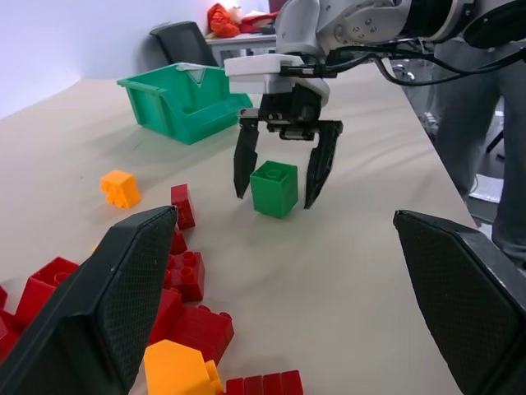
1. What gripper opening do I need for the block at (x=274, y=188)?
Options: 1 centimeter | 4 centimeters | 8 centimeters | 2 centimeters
4 centimeters
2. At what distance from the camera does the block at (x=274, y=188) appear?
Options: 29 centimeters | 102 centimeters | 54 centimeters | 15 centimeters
29 centimeters
